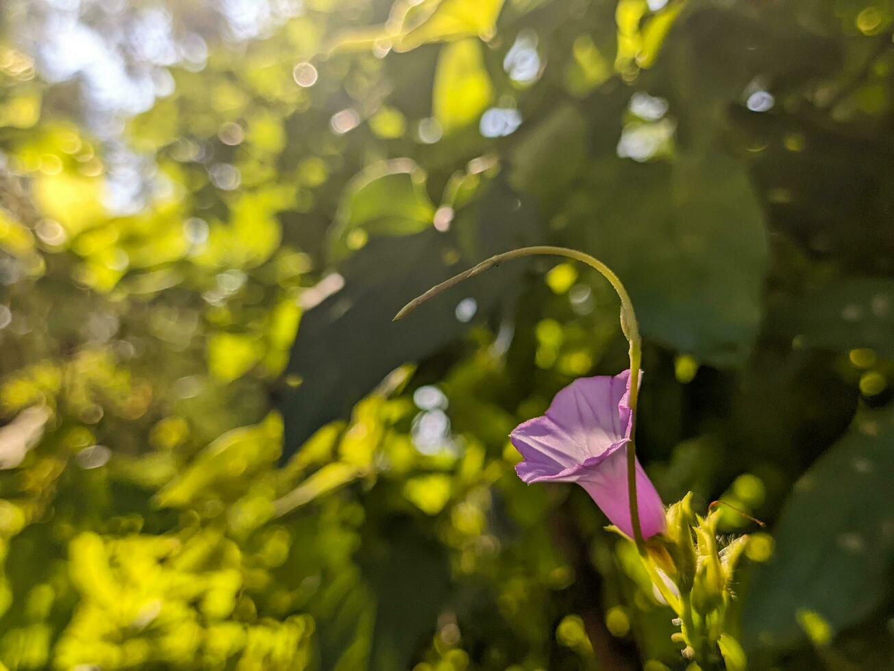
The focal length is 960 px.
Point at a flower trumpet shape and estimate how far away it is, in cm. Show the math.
Position in the image: (590, 450)
Edge pixels: (553, 400), (653, 534)
Span in pixels = √((653 − 553)² + (534 − 400)²) = 167 px
Real span ≈ 2.1 cm
Depth = focal length × real span ÷ span in pixels = 960 × 2.1 ÷ 167 = 12.1 cm
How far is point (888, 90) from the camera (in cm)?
18.0
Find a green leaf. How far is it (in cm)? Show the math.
Position in the image: (386, 294)
Edge pixels: (283, 407), (523, 201)
Span in pixels = √((523 − 283)² + (407 − 201)²) = 316 px
Real span ≈ 5.3 cm
Depth = focal length × real span ÷ span in pixels = 960 × 5.3 ÷ 316 = 16.1 cm
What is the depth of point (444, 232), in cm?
17.3
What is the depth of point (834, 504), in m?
0.14
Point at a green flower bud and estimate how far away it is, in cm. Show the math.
Position in the image: (681, 541)
Edge pixels: (680, 500), (684, 591)
Span in pixels = √((684 − 680)² + (591 − 500)²) = 91 px
Real span ≈ 1.1 cm
Depth = focal length × real span ÷ span in pixels = 960 × 1.1 ÷ 91 = 11.6 cm
